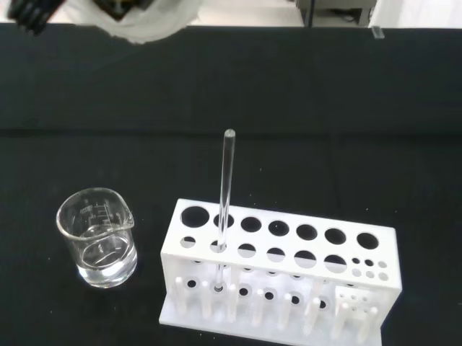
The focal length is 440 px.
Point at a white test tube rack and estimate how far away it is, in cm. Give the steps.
Pixel: (316, 284)
Endpoints: (162, 261), (398, 294)
Size in pixels = sqrt((398 - 162)**2 + (294 - 261)**2) = 238 px
True size ~ 22.4 cm
Distance from the camera = focal length * true size / size in pixels = 440 * 22.4 / 238 = 41.4 cm
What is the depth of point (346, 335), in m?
0.454
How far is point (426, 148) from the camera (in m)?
0.665
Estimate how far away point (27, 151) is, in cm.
63.9
